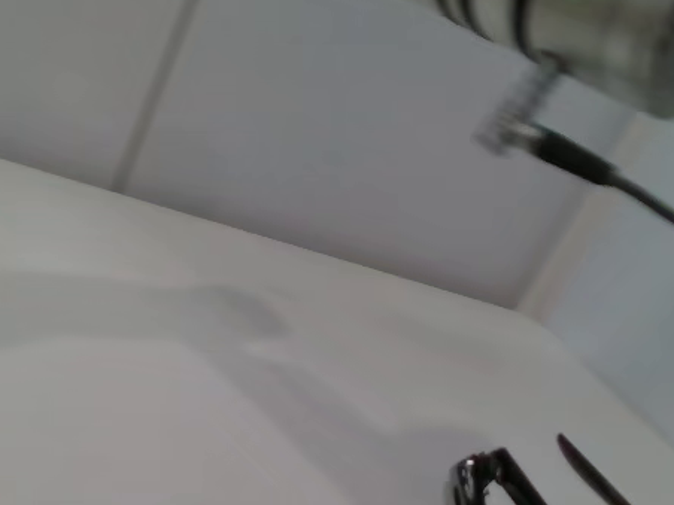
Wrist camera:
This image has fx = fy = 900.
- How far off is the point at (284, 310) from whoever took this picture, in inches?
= 21.6
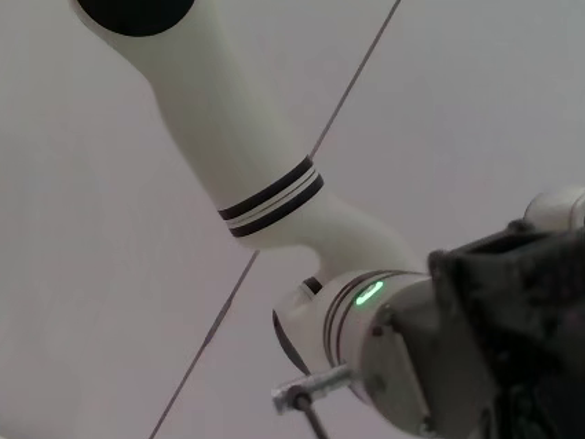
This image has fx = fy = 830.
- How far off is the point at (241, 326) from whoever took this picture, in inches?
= 29.0
